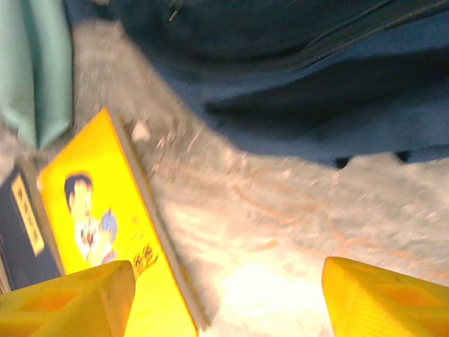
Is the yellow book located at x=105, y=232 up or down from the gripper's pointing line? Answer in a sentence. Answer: The gripper should go down.
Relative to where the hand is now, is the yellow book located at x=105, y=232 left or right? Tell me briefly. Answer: Hmm, left.
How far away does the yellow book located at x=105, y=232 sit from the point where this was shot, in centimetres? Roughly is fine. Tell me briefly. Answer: Looks like 26cm.
